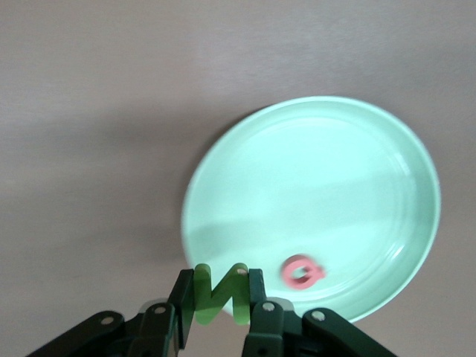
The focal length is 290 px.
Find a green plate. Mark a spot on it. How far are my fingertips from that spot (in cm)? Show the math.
Where the fingertips would meet: at (220, 284), depth ≈ 16.4 cm
Green plate: at (324, 178), depth ≈ 23.5 cm
Ahead = object depth − fingertip depth = 23.5 − 16.4 = 7.1 cm
Right of the fingertips ≈ 8.0 cm
Down from the fingertips ≈ -6.0 cm
Straight-line distance = √(ahead² + right² + down²) = √(7.1² + 8.0² + (-6.0)²) = 12.3 cm
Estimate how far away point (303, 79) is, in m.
0.21
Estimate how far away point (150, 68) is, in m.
0.21
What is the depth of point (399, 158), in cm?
22.4
